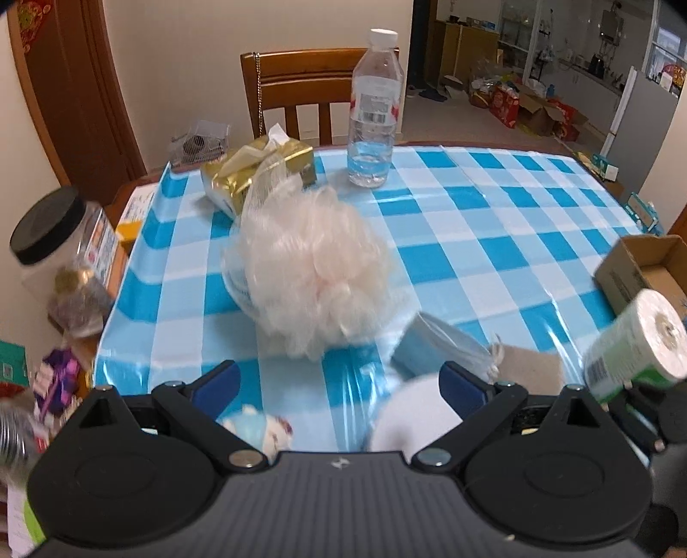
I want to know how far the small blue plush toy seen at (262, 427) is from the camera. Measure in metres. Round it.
Approximately 0.20 m.
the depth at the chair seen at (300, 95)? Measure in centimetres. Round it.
Approximately 68 cm.
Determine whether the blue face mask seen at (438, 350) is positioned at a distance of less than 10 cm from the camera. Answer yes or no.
No.
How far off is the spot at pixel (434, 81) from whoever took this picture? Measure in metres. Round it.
Approximately 3.07 m.
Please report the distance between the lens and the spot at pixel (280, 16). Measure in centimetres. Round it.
Approximately 125 cm.
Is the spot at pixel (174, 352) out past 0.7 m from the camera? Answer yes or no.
No.
